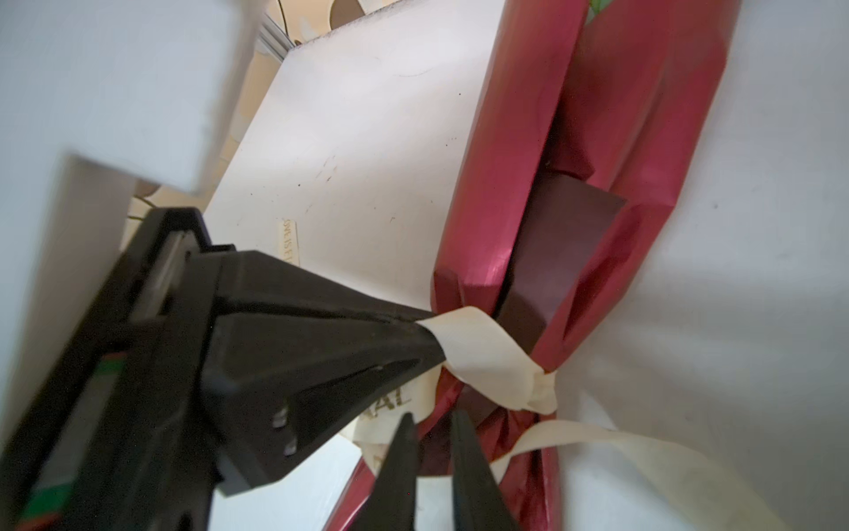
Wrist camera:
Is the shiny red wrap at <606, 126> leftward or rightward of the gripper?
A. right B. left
A
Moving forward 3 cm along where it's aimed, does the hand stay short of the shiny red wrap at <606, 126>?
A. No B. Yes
B
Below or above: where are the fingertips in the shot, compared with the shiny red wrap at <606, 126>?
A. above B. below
B
